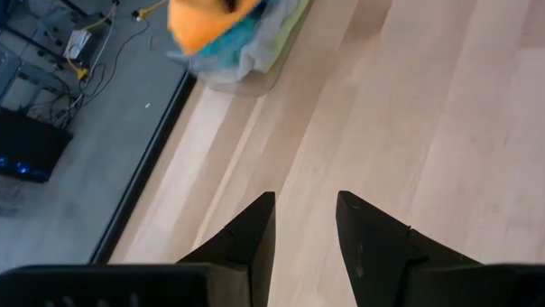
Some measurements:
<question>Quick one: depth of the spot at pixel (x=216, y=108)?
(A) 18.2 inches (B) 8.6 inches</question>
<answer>A</answer>
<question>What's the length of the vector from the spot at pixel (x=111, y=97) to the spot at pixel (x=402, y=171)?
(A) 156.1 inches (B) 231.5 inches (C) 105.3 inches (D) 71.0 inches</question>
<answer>C</answer>
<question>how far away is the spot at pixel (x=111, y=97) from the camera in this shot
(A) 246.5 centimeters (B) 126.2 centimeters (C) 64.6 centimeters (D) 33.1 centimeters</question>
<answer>A</answer>
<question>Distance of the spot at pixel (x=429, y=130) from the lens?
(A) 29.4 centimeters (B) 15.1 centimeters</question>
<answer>A</answer>
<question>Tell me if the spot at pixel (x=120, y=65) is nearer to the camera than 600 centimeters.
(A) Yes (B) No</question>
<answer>A</answer>
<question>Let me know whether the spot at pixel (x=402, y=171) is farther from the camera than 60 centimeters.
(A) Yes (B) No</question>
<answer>B</answer>
